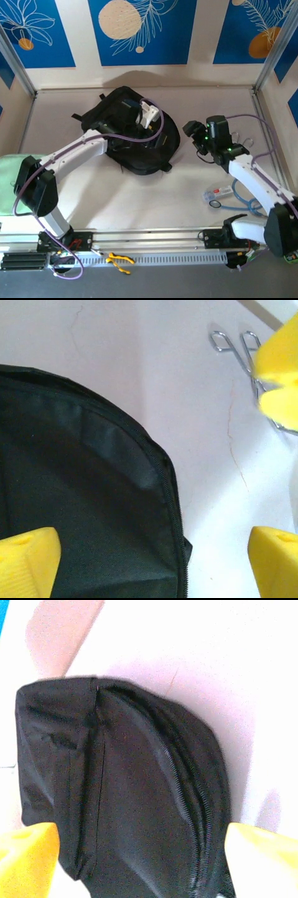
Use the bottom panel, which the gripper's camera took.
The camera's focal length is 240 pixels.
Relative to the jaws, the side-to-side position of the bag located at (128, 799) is 15 mm left.
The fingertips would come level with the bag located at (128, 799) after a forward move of 153 mm.
